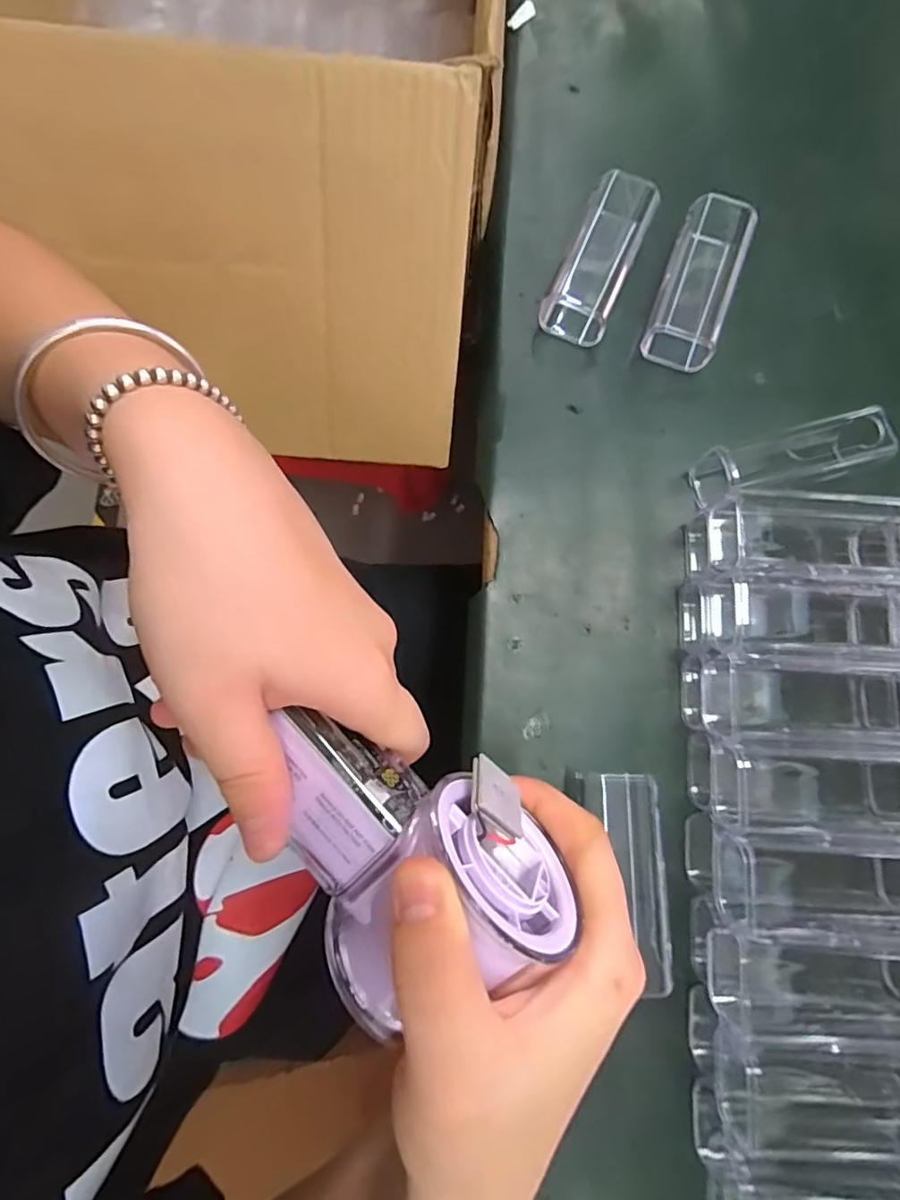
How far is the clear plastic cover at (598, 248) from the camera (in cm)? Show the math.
Opposite edges: (633, 174), (562, 341)
Actual size ≈ 11.2 cm
Apparent size = √((633 − 562)² + (341 − 174)²) = 181 px
Focal length ≈ 560 px
Depth = focal length × actual size / apparent size = 560 × 11.2 / 181 = 34.7 cm
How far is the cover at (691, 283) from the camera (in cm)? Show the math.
Opposite edges: (728, 196), (669, 369)
Actual size ≈ 11.2 cm
Apparent size = √((728 − 669)² + (369 − 196)²) = 183 px
Depth = focal length × actual size / apparent size = 560 × 11.2 / 183 = 34.3 cm
